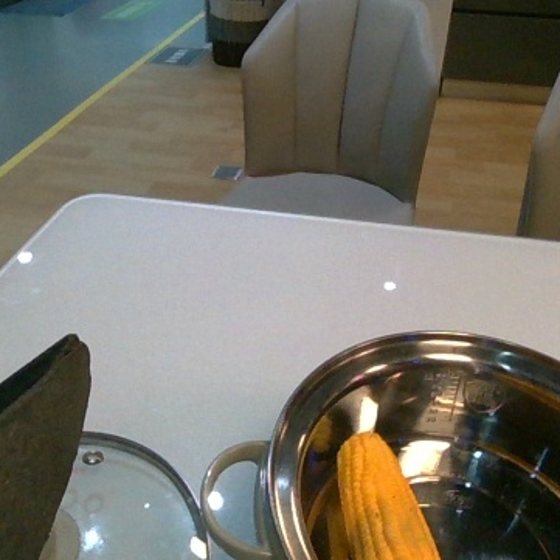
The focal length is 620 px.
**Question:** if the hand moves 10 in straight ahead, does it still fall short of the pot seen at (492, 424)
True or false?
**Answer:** false

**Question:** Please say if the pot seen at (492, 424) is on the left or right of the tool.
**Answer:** right

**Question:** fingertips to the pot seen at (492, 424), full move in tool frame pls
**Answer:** right by 5.1 in; down by 9.8 in; forward by 8.6 in

